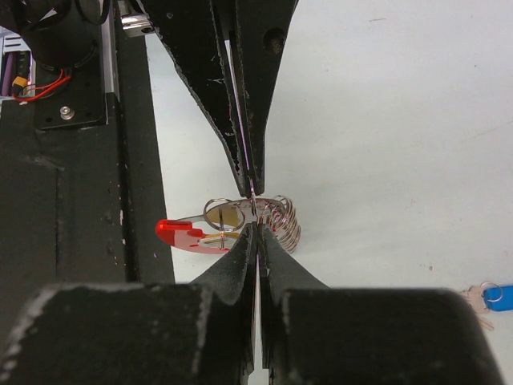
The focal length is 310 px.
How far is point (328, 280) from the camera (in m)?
0.298
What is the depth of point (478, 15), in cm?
44.5
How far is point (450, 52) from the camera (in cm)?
41.6
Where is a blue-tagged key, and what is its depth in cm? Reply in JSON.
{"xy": [498, 297], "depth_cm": 29.7}
